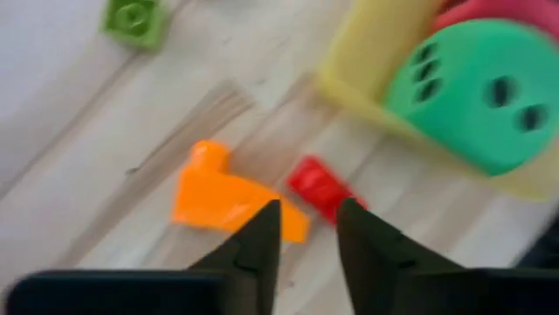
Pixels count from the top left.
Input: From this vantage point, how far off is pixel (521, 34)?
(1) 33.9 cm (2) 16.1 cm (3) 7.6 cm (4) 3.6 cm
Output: (2)
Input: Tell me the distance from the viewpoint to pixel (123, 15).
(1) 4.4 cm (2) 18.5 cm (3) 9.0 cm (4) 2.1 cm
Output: (2)
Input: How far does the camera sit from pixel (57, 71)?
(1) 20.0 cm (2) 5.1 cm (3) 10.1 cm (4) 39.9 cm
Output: (1)
